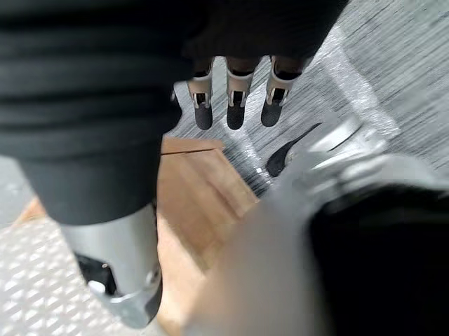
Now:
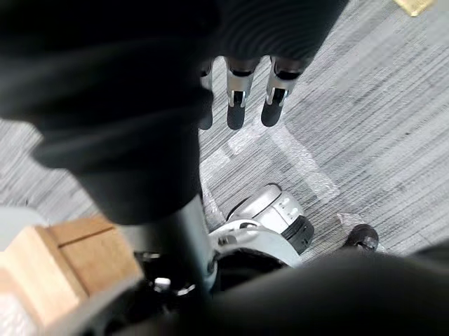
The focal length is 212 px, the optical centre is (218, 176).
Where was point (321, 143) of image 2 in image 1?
[386, 74]
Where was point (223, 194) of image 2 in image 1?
[263, 137]
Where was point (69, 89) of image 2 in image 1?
on the gripper
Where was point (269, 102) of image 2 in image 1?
on the gripper
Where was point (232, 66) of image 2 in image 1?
on the gripper
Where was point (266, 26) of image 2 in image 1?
on the gripper
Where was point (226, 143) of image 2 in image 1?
hidden
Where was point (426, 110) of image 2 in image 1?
out of view
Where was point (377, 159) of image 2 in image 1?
[447, 94]
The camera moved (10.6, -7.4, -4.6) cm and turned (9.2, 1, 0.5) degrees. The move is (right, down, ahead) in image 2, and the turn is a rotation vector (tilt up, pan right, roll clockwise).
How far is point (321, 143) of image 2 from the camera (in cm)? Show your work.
Same point in image 1: (386, 74)
Lens distortion: small
Corrected for the turn = (386, 74) rotated by (-9.2, -1, -0.5) degrees = (370, 113)
Shift in x = 370 − 321 = 49 px
Pixels from centre = 370 − 218 = 152 px
Depth = (focal length × move right − pixels from centre × move ahead) ÷ shift = (212 × 10.6 − 152 × (-4.6)) ÷ 49 = (2247.2 − (-699.2)) ÷ 49 = 2946.4 ÷ 49 = 60.1 cm
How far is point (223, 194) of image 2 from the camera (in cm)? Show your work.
Same point in image 1: (263, 137)
Lens distortion: small
Corrected for the turn = (263, 137) rotated by (-9.2, -1, -0.5) degrees = (258, 171)
Shift in x = 258 − 223 = 35 px
Pixels from centre = 258 − 218 = 40 px
Depth = (focal length × move right − pixels from centre × move ahead) ÷ shift = (212 × 10.6 − 40 × (-4.6)) ÷ 35 = (2247.2 − (-184)) ÷ 35 = 2431.2 ÷ 35 = 69.5 cm
